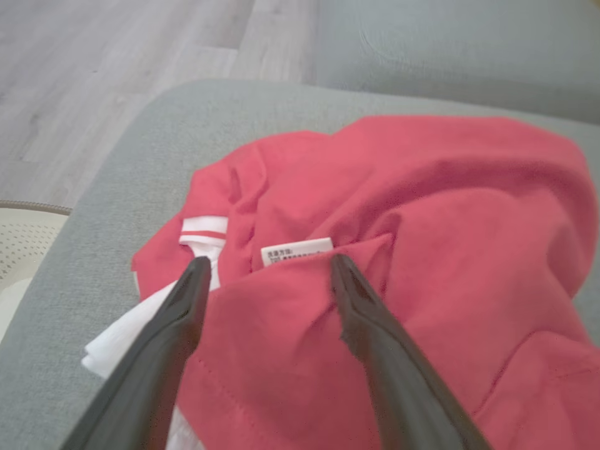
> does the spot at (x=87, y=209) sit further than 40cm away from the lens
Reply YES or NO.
NO
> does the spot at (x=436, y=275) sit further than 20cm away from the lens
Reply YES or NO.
NO
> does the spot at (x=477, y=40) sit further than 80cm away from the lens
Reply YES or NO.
NO
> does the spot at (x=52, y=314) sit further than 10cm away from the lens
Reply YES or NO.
YES
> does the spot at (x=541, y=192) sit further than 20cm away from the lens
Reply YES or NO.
NO
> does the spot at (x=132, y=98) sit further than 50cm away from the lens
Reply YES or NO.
YES
